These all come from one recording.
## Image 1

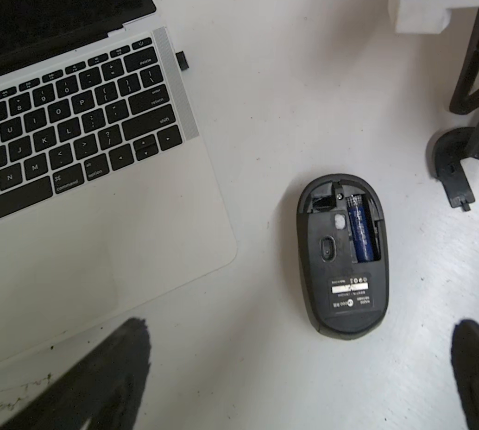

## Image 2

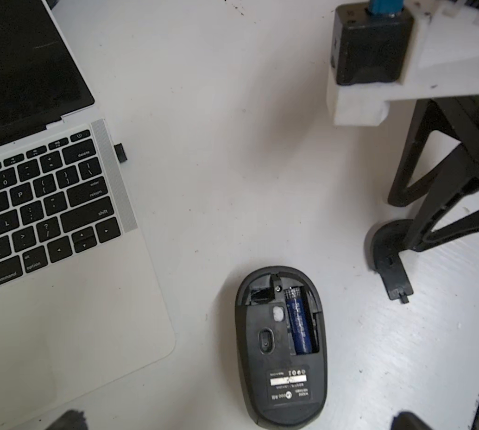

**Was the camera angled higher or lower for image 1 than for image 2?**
lower

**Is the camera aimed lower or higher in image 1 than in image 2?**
lower

